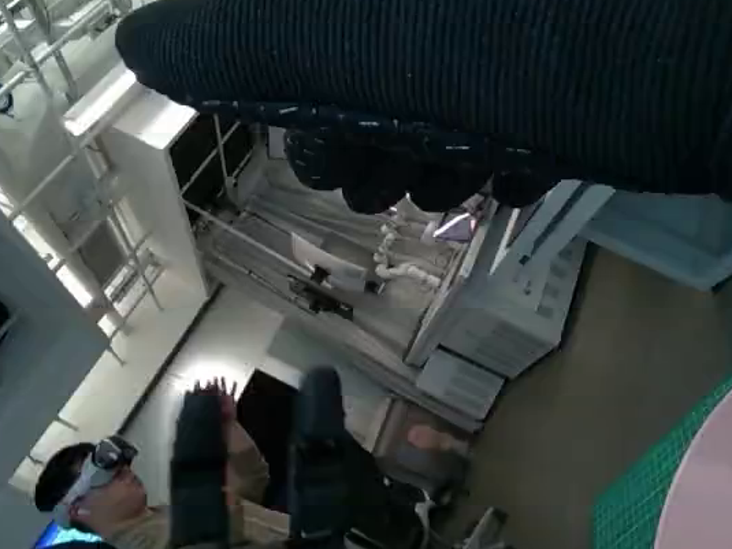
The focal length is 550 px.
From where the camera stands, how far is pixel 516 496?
2721mm

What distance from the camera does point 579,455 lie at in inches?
89.21

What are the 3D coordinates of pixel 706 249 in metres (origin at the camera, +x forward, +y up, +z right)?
(1.849, 0.084, 1.161)

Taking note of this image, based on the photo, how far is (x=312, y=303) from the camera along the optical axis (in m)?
4.052

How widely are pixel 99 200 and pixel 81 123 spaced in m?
0.752

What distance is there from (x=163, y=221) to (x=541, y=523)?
280.5 cm

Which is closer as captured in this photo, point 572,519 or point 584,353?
point 572,519

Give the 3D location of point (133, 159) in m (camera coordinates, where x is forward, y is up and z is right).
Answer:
(3.098, 0.649, -1.311)

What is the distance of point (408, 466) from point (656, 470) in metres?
3.557

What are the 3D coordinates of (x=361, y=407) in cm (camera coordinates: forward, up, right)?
(420.6, -100.6, -3.0)

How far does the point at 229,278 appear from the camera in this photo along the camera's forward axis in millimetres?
4329

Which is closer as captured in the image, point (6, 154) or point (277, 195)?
point (6, 154)

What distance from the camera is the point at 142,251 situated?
4049 millimetres

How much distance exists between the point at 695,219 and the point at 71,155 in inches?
108.45

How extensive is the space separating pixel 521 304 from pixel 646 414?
1.303 m

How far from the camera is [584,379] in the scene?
2.573 meters

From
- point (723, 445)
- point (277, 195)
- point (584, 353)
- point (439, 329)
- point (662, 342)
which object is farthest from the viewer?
point (277, 195)

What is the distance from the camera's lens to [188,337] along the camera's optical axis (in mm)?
4318

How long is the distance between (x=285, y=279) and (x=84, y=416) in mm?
1723

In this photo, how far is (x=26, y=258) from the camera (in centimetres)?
248.1

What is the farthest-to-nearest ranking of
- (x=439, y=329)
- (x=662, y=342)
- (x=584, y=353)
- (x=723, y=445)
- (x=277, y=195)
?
(x=277, y=195) → (x=439, y=329) → (x=584, y=353) → (x=662, y=342) → (x=723, y=445)

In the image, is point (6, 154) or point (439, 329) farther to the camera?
point (439, 329)

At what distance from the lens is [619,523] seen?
51.5 cm
